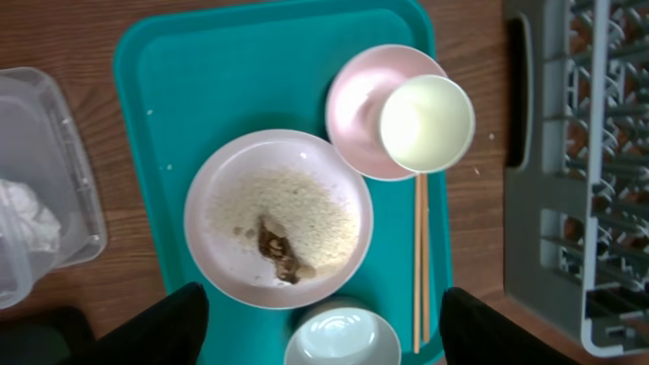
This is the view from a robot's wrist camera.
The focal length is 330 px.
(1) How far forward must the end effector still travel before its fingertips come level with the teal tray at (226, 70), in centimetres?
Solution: approx. 26.3cm
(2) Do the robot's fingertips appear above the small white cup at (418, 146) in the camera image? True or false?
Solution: false
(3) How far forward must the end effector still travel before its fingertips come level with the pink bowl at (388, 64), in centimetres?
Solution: approx. 25.0cm
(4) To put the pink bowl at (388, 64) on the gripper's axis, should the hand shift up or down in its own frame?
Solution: up
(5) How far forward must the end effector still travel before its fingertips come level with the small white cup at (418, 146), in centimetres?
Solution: approx. 19.6cm
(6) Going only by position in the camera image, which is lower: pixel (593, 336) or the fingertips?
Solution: pixel (593, 336)
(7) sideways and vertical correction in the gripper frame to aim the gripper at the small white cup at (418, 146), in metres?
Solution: 0.079m right / 0.023m down
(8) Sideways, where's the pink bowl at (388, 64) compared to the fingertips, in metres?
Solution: 0.059m right
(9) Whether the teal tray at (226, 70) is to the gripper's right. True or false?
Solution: false
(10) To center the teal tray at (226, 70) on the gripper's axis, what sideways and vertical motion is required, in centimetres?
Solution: 9.6cm left / 3.0cm up
